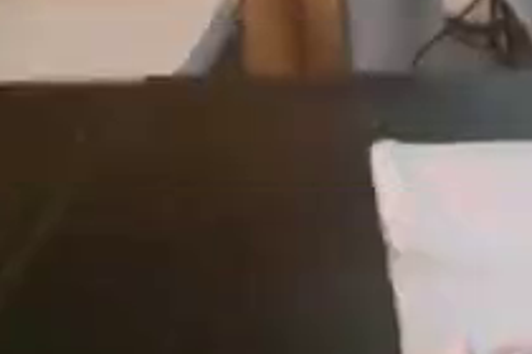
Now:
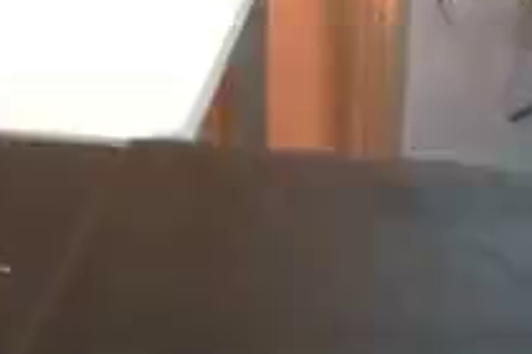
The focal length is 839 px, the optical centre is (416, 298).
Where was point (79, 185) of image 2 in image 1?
[119, 97]
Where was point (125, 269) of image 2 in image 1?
[151, 127]
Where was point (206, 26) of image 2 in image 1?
[195, 26]
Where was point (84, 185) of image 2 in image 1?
[122, 97]
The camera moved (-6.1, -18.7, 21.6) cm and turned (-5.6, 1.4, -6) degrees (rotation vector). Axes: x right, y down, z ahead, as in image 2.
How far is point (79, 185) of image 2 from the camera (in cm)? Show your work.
In image 1: (119, 97)
Lens distortion: small
With the camera's turn undone = (119, 97) rotated by (5.6, -1.4, 6) degrees = (114, -27)
Disparity in y = -27 - 185 = -212 px
Pixels from centre = -27 - 298 = -325 px
Depth = (focal length * move down - pixels from centre * move ahead) / disparity = (839 * (-18.7) - (-325) * 21.6) / (-212) = (-15689.3 - (-7020)) / (-212) = -8669.3 / (-212) = 40.9 cm
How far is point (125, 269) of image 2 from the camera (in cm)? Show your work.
In image 1: (151, 127)
Lens distortion: small
With the camera's turn undone = (151, 127) rotated by (5.6, -1.4, 6) degrees = (145, 9)
Disparity in y = 9 - 269 = -260 px
Pixels from centre = 9 - 298 = -289 px
Depth = (focal length * move down - pixels from centre * move ahead) / disparity = (839 * (-18.7) - (-289) * 21.6) / (-260) = (-15689.3 - (-6242.4)) / (-260) = -9446.9 / (-260) = 36.3 cm
